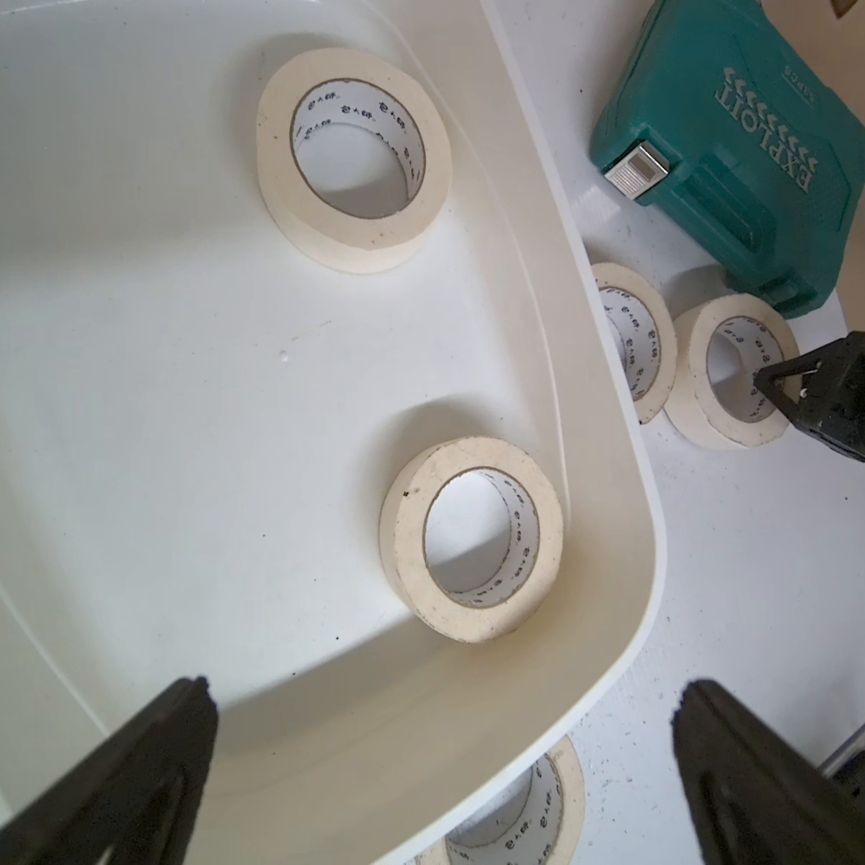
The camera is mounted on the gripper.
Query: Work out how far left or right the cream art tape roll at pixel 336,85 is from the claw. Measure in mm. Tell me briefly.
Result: Just about 66 mm left.
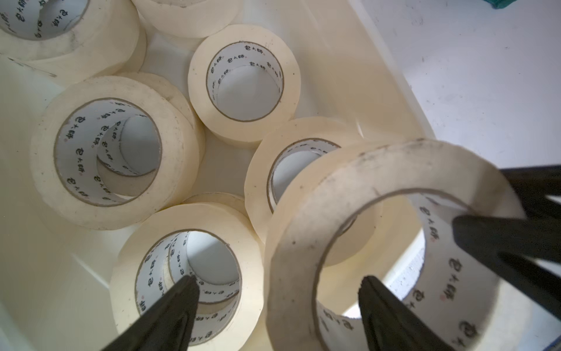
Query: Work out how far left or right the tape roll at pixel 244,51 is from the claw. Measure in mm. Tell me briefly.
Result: Just about 38 mm left.
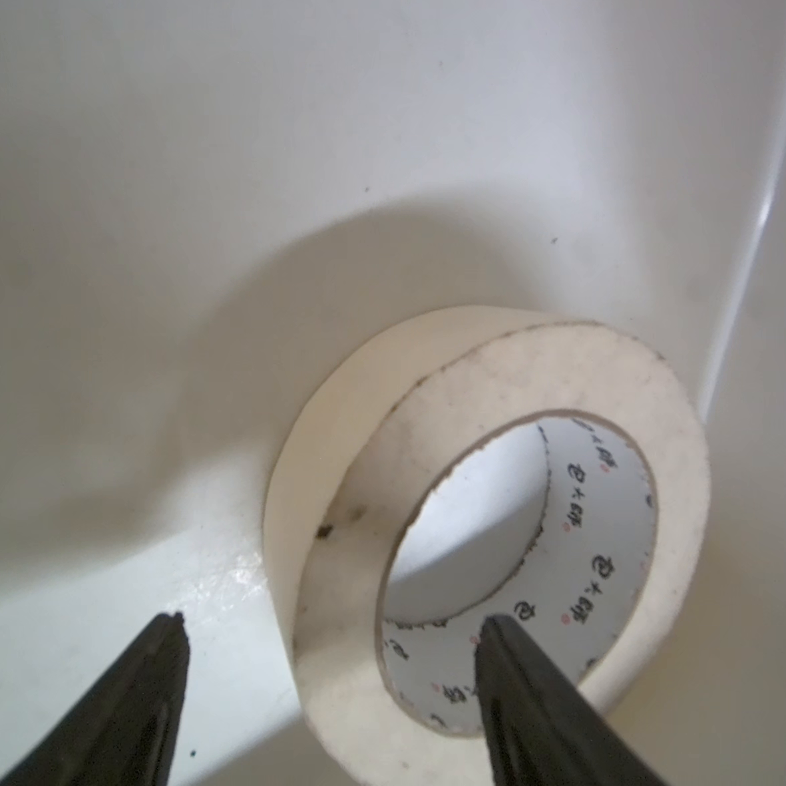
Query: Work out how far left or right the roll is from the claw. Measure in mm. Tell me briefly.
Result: Just about 36 mm right.
